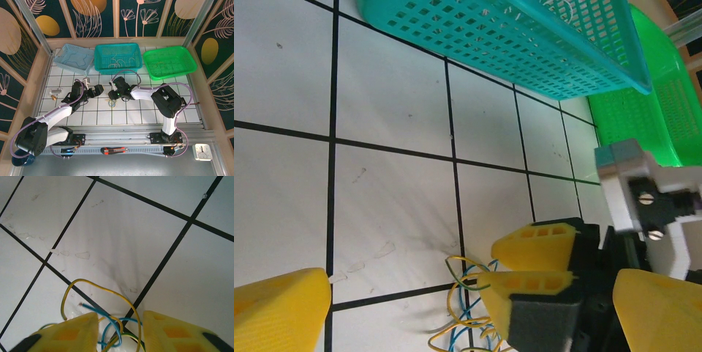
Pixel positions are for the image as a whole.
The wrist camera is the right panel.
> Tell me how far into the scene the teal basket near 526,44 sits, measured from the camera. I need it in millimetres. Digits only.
241
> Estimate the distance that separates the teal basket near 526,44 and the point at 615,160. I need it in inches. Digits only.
5.7
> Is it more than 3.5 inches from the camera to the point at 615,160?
yes
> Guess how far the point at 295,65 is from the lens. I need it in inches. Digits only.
7.1
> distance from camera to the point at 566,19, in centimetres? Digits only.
40.8
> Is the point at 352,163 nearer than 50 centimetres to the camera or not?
yes
